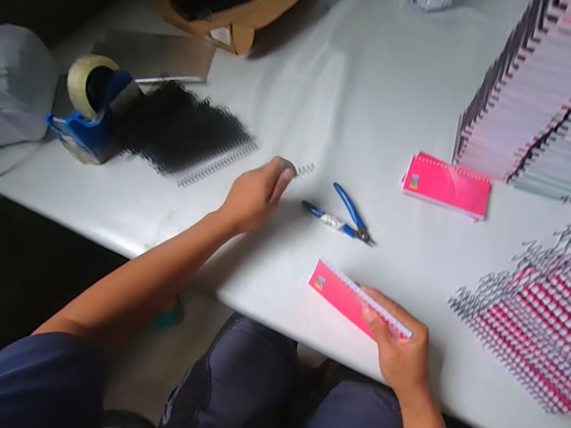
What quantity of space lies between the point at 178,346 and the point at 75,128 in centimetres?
96.0

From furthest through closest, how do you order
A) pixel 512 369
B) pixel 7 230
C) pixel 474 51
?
pixel 7 230, pixel 474 51, pixel 512 369

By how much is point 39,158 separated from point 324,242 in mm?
517

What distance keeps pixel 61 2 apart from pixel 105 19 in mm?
87

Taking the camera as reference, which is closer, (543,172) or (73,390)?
(73,390)

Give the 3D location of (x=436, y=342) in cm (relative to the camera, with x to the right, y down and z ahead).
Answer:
(19.9, 16.9, 38.2)

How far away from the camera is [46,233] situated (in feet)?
2.901

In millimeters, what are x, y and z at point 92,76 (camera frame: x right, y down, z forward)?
(-305, -217, 486)

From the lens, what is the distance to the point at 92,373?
0.800 ft

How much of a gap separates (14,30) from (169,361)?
1082mm

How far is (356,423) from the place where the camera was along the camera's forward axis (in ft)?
1.457

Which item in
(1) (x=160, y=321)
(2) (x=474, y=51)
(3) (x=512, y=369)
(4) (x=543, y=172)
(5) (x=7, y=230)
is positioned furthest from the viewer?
(1) (x=160, y=321)

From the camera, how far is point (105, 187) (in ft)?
1.691

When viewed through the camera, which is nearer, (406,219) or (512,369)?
(512,369)

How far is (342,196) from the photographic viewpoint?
1.592ft

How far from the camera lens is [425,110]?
1.893 feet

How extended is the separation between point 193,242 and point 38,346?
6.73 inches

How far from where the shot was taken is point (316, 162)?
52.7 cm

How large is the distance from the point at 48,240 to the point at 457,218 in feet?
3.536

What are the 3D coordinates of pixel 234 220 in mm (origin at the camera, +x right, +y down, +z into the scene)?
(-66, 9, 388)

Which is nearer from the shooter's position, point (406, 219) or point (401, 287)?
point (401, 287)

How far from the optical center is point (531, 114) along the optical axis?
39.9cm

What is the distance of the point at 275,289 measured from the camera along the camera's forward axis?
0.419m
